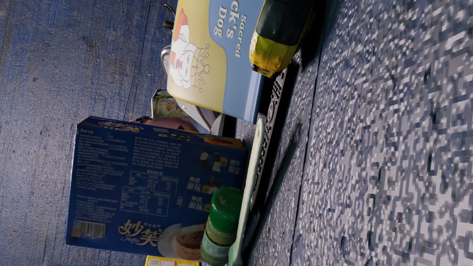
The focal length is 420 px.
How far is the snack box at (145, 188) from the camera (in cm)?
53.3
